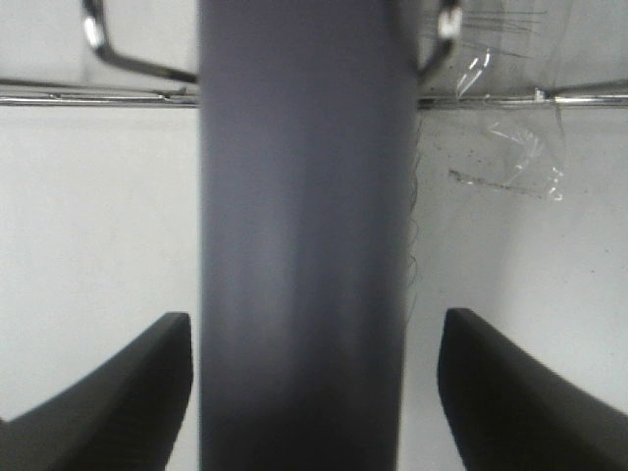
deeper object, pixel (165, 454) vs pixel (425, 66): Pixel (425, 66)
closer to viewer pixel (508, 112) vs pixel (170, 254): Pixel (508, 112)
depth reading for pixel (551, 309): 6.4 inches
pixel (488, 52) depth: 5.6 inches
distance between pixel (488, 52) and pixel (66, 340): 7.3 inches
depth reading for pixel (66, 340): 7.8 inches
